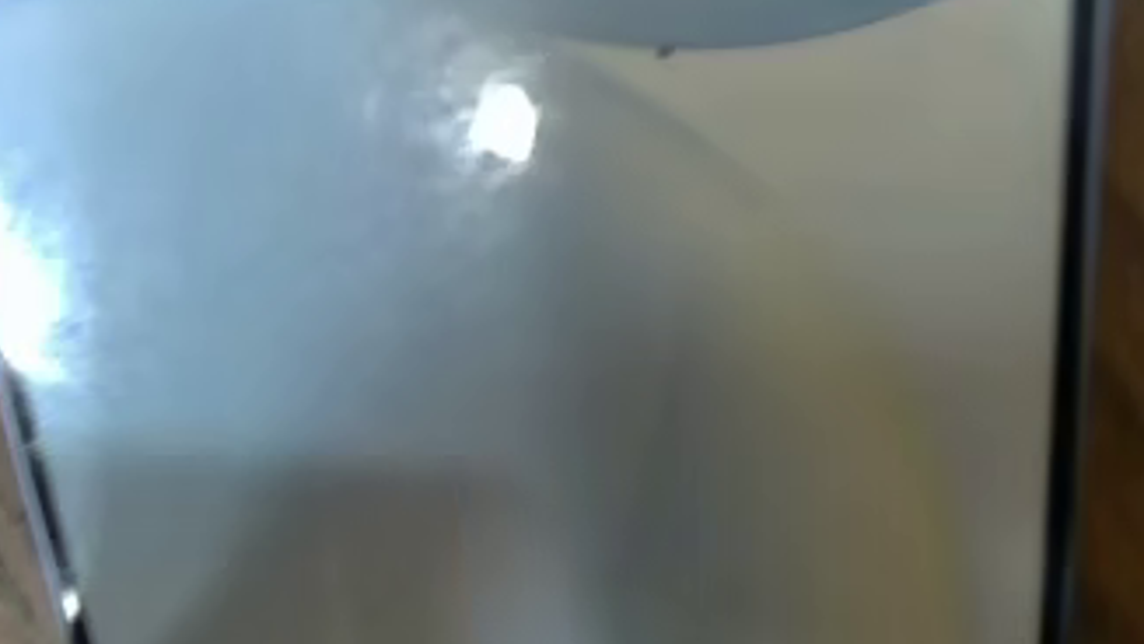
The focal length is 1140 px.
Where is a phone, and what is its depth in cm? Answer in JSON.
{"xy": [516, 113], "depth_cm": 7.8}
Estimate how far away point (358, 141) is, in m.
0.078
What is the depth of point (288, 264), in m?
0.081
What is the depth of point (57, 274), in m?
0.082
